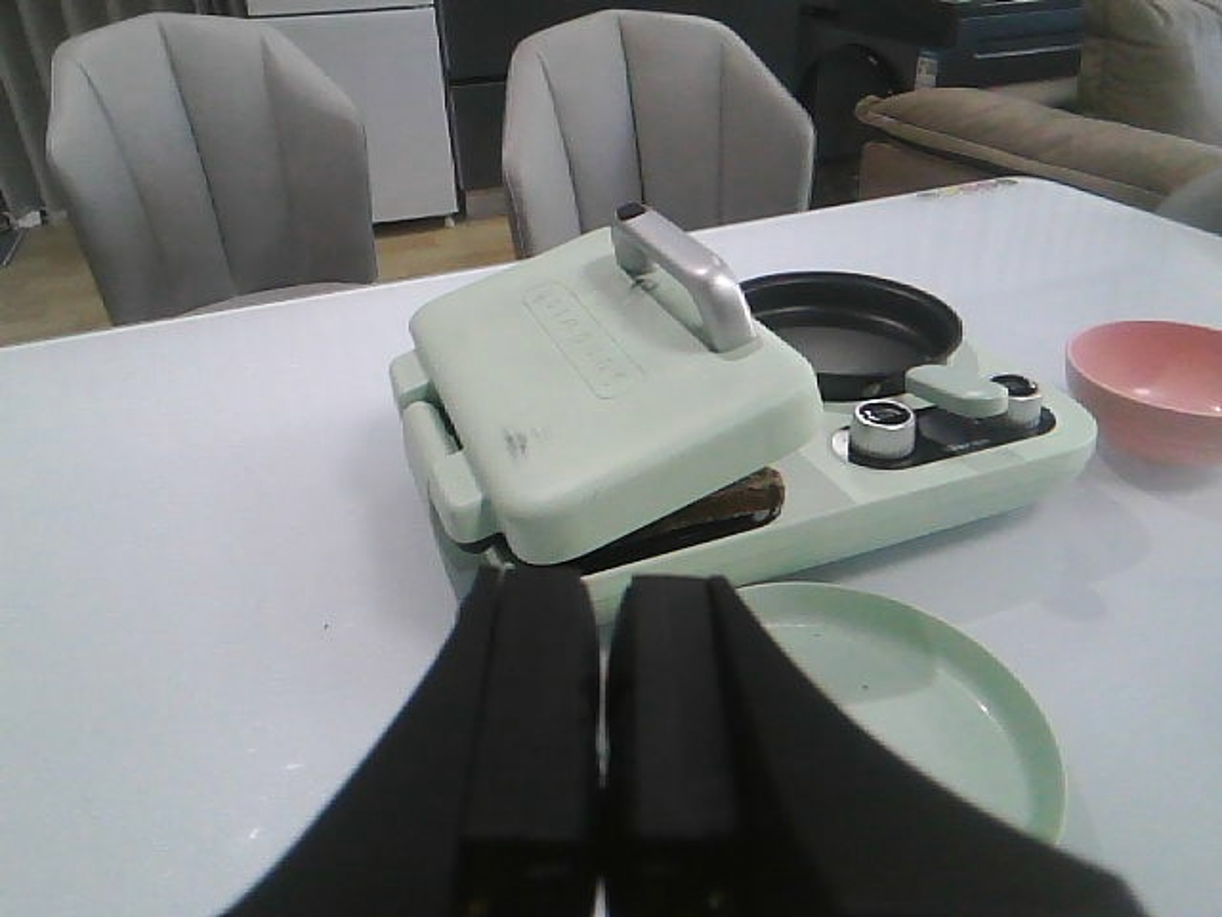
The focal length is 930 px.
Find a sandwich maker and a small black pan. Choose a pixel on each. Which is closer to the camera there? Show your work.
Sandwich maker: at (613, 421), depth ≈ 43.7 cm
Small black pan: at (863, 329), depth ≈ 65.0 cm
Depths: 43.7 < 65.0
Closer to the camera: sandwich maker
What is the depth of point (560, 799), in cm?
7.6
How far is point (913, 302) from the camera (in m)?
0.644
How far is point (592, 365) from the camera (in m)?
0.480
